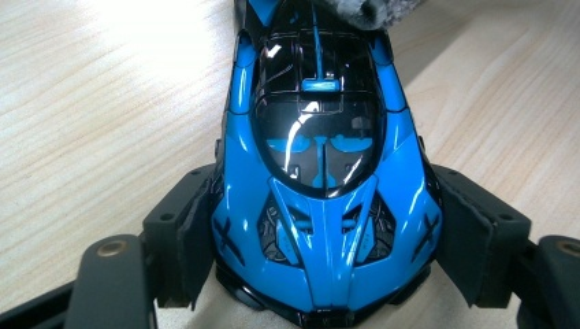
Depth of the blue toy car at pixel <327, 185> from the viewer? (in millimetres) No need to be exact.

Maybe 76 mm.

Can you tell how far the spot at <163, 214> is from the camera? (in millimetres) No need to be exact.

It's roughly 66 mm from the lens.

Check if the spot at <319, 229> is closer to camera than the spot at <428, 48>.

yes

